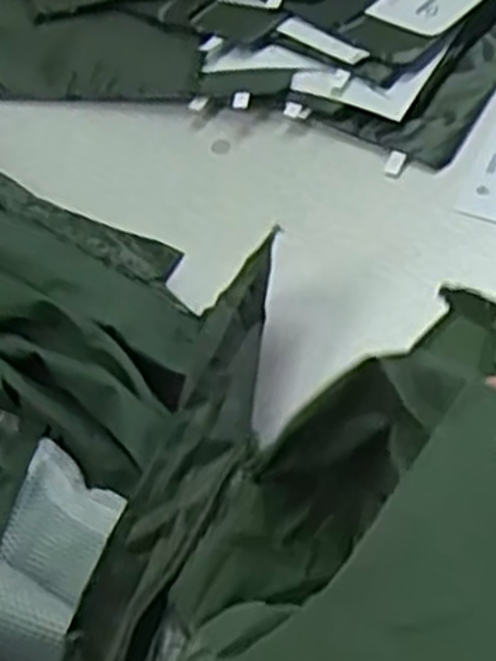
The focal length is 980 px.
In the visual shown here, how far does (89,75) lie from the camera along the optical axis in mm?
737

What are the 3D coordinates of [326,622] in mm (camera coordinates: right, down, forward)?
(21, 75, 259)

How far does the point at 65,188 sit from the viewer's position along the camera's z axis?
26.89 inches

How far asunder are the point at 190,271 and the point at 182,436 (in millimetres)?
171

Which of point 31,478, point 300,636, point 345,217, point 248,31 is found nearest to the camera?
point 300,636

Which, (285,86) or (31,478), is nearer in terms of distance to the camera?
(31,478)

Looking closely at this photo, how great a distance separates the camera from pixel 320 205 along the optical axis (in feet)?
2.136

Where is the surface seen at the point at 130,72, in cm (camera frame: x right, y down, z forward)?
(-8.8, -19.3, 73.1)

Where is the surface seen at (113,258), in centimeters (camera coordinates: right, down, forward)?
(-8.3, -4.5, 61.7)

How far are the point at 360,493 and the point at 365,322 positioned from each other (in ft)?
0.604

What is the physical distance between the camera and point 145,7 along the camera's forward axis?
761 mm

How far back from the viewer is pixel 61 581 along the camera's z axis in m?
0.509

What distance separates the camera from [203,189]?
670 millimetres

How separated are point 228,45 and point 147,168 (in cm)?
11.7

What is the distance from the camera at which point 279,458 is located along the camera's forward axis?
41.2 centimetres

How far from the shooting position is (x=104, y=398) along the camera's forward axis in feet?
1.741

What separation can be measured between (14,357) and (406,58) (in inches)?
13.50

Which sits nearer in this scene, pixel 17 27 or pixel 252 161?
pixel 252 161

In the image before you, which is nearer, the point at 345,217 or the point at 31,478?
the point at 31,478

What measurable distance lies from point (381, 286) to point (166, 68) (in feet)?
0.815

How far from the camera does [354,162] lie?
0.669 metres

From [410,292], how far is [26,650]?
11.46 inches

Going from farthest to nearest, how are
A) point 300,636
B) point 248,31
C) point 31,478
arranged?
point 248,31 → point 31,478 → point 300,636
